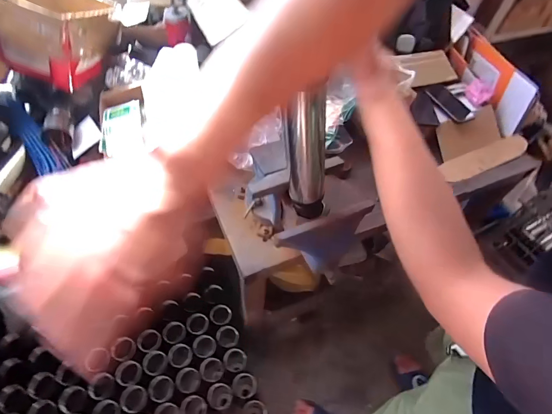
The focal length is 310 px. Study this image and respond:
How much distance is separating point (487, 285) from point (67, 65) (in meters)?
1.129

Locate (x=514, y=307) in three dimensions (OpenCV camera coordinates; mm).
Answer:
(173, 72, 227)

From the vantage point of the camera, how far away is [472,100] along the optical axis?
1.028 meters

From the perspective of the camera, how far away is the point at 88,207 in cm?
21.3

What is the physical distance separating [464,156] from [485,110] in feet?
0.574

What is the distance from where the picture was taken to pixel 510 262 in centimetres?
110.8

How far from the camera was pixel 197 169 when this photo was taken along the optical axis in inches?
8.54

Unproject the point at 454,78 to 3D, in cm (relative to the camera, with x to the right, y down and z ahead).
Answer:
(60.4, -43.6, 106.1)

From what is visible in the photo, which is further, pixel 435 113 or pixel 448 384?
pixel 435 113

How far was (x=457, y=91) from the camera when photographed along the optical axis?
1.046 meters

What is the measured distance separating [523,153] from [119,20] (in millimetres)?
1392

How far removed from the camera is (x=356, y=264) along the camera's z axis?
1.436 meters

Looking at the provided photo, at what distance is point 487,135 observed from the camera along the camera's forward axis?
39.92 inches

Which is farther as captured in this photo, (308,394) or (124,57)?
(308,394)

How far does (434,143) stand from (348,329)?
32.51 inches

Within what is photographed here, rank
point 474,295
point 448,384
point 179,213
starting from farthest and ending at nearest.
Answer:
point 448,384 → point 474,295 → point 179,213

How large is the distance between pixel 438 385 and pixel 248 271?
393mm

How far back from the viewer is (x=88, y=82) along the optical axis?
0.960 m

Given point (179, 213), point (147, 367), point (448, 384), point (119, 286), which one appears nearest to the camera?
point (119, 286)

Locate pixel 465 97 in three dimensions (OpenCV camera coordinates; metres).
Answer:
(0.627, -0.361, 1.038)

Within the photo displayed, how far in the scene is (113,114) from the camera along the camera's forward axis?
0.933 meters

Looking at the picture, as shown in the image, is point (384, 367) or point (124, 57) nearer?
point (124, 57)

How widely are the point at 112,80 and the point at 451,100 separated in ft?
3.501
